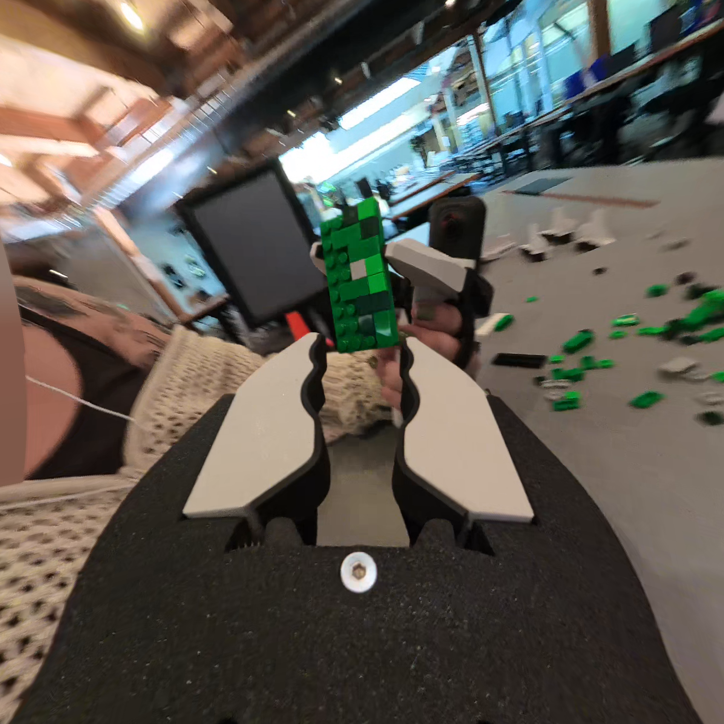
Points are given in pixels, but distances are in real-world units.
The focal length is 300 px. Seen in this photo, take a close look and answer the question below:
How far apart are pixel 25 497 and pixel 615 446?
0.36 meters

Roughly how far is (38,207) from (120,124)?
64.39 inches

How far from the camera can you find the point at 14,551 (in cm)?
15.6

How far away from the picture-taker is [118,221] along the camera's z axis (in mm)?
4893

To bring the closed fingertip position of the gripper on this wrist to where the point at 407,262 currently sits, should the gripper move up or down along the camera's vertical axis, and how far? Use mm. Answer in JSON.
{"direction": "up", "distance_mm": 34}

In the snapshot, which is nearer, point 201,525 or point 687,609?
point 201,525

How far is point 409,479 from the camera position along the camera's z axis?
2.73 inches

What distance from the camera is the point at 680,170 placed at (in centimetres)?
59.8

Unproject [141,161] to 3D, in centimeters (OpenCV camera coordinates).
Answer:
(-303.5, -275.5, 418.3)

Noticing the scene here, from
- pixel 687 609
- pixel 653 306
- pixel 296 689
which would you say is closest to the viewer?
pixel 296 689

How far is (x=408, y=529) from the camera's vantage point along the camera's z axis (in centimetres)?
21.4

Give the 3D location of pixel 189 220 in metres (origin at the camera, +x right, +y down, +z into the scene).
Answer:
(-0.370, -0.304, 0.651)

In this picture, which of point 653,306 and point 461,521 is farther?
point 653,306

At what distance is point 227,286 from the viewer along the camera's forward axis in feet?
2.29

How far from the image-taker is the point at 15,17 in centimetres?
242.1

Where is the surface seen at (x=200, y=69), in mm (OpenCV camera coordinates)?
(-2097, -3804, 3952)

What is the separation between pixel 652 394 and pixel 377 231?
0.22 metres

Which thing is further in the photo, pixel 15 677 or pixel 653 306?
pixel 653 306

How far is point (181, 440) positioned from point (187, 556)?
0.101 feet

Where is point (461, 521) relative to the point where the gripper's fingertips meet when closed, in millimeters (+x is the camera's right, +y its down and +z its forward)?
(20, 42, -81)

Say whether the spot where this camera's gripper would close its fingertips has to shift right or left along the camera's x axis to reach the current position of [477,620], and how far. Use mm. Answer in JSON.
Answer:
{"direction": "right", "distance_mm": 17}

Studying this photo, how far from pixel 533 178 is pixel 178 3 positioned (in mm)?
4463

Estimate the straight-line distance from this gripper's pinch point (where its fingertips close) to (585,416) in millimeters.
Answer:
188

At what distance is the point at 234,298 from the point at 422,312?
651mm

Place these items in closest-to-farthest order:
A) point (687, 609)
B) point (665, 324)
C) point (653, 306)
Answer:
point (687, 609) < point (665, 324) < point (653, 306)

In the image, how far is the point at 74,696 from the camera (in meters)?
0.04

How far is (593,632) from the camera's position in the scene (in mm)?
47
